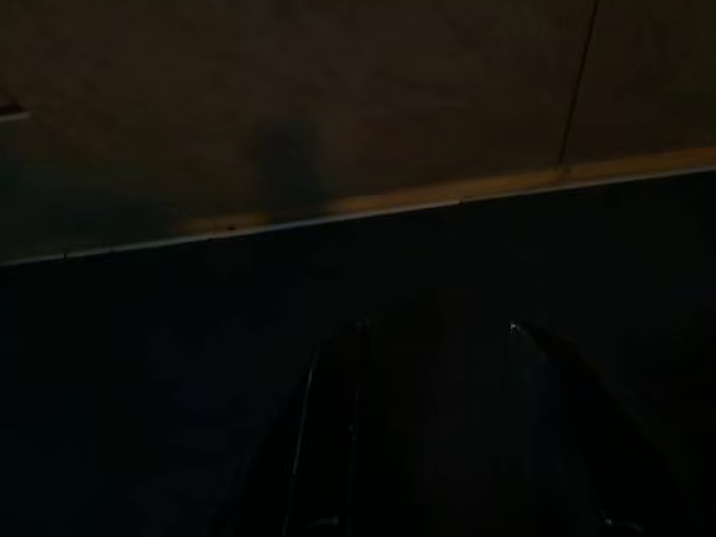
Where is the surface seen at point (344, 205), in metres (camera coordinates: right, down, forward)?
(-0.018, -0.083, 0.773)

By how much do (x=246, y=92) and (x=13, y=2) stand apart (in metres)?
0.185

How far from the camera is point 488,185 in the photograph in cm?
73.6

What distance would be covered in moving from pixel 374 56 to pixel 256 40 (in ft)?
0.321

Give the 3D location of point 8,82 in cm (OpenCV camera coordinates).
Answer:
(-30.2, -16.1, 51.9)

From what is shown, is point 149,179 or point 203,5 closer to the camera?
point 203,5

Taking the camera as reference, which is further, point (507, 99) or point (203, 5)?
point (507, 99)

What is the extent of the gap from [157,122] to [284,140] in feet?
0.412

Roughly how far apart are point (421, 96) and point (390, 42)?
0.085 m

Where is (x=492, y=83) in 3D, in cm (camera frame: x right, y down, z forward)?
(12.5, -17.2, 53.6)

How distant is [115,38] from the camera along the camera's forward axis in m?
0.471

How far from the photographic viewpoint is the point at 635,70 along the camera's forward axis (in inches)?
20.54

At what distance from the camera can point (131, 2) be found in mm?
435

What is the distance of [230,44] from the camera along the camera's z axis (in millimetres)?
477

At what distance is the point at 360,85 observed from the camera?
0.534m

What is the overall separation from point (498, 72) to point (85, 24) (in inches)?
13.44

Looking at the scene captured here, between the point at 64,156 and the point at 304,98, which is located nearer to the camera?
the point at 304,98

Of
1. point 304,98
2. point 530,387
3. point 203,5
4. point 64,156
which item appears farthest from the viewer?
point 64,156

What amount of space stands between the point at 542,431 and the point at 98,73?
1.739ft

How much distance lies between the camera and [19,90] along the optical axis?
1.746ft

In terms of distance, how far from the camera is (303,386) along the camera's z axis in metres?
0.087

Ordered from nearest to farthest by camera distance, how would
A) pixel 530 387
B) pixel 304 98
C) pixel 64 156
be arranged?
pixel 530 387 → pixel 304 98 → pixel 64 156

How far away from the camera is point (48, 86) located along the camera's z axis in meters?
0.527
